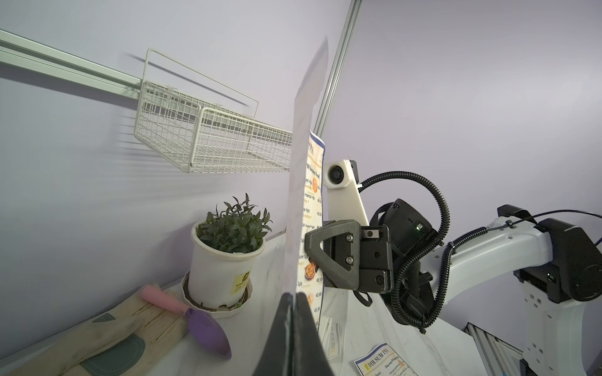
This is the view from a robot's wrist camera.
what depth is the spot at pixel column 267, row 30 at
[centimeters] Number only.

51.0

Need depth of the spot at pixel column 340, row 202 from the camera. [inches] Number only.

10.5

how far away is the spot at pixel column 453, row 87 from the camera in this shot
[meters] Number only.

0.703

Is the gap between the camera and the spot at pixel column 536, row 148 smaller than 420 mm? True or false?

false

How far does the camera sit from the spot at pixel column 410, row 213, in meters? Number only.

0.282

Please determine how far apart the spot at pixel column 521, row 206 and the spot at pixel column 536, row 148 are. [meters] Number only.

0.165

